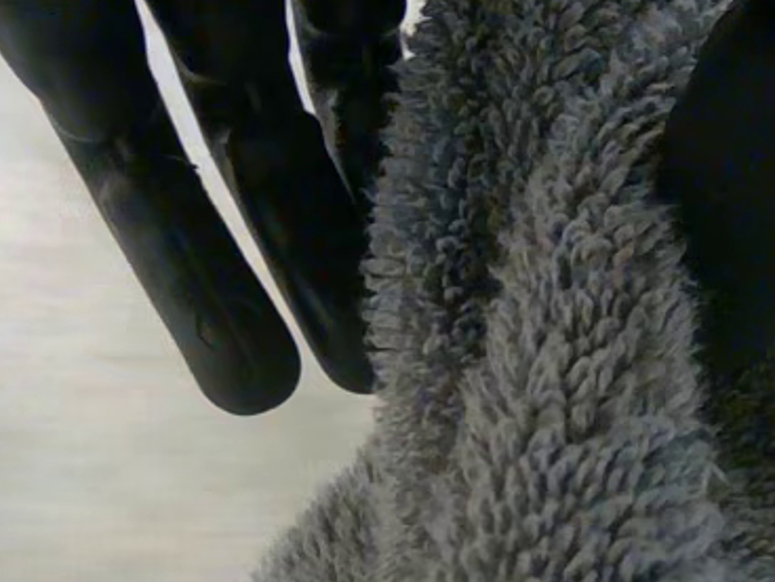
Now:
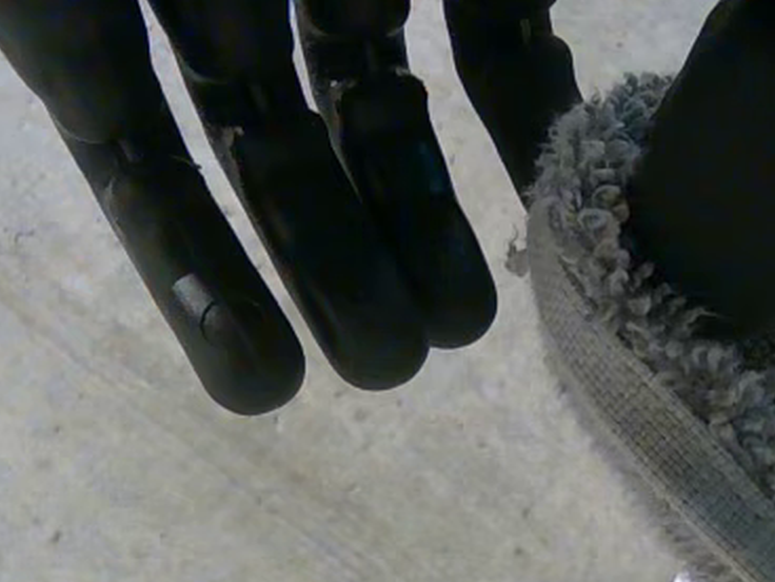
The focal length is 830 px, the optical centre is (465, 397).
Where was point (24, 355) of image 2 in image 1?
[92, 274]
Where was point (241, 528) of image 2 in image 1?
[263, 514]
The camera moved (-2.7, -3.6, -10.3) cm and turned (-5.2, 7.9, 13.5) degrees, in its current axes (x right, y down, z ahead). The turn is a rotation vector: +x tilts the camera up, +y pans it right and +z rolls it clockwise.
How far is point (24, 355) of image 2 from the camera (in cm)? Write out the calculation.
Same point in image 1: (92, 274)
Lens distortion: small
Without the rotation = (92, 274) rotated by (5.2, -7.9, -13.5) degrees = (-91, 297)
Parallax in x = -91 − 24 = -115 px
Pixels from centre = -91 − 465 = -556 px
Depth = (focal length × move right − pixels from centre × move ahead) / parallax = (830 × (-2.7) − (-556) × (-10.3)) / (-115) = (-2241 − 5726.8) / (-115) = -7967.8 / (-115) = 69.3 cm
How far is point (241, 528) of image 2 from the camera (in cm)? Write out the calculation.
Same point in image 1: (263, 514)
Lens distortion: small
Without the rotation = (263, 514) rotated by (5.2, -7.9, -13.5) degrees = (167, 501)
Parallax in x = 167 − 241 = -74 px
Pixels from centre = 167 − 465 = -298 px
Depth = (focal length × move right − pixels from centre × move ahead) / parallax = (830 × (-2.7) − (-298) × (-10.3)) / (-74) = (-2241 − 3069.4) / (-74) = -5310.4 / (-74) = 71.8 cm
